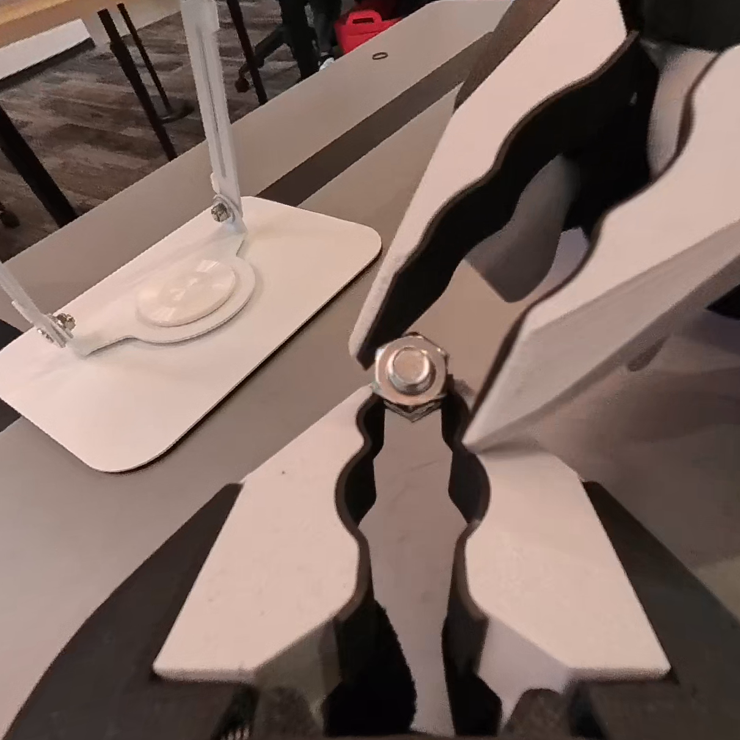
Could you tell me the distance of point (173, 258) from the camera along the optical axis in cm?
38.1

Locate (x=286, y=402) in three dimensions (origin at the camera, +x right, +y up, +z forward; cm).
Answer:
(-4.2, -2.0, 26.3)

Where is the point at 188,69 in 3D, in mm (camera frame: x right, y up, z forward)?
(-1108, 1846, 3546)

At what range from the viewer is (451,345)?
0.266m

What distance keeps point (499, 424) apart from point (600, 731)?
0.054 metres

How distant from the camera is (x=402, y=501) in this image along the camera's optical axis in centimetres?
20.5

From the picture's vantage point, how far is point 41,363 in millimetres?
322

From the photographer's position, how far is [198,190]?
1.526 feet

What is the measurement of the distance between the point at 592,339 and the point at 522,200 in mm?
59

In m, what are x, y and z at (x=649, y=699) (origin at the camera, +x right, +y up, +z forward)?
(0.034, -0.040, 0.051)

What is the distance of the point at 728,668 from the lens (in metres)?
0.054

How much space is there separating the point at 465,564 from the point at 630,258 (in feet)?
0.200

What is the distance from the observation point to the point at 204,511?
0.088 meters

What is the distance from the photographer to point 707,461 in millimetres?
187

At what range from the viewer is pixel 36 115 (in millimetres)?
3426
